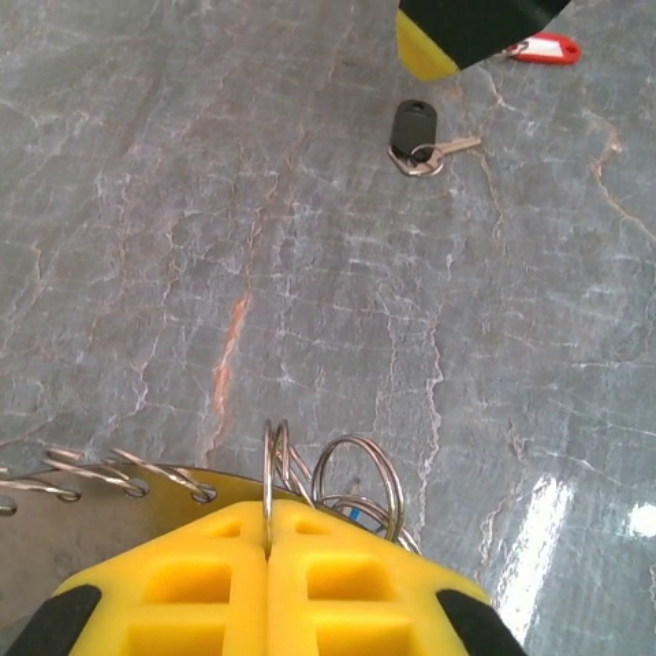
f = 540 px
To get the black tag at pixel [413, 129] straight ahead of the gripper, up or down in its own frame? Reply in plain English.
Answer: In the gripper's own frame, pointing straight at the black tag at pixel [413, 129] requires the gripper to move up.
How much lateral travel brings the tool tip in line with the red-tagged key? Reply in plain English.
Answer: Lining my fingers up with the red-tagged key takes a sideways move of 16.8 centimetres to the right.
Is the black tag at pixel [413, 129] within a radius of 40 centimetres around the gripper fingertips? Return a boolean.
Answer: true
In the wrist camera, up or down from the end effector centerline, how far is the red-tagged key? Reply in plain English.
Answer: The up/down offset of the red-tagged key from the tool axis, in the gripper's frame, is 8.5 centimetres up.
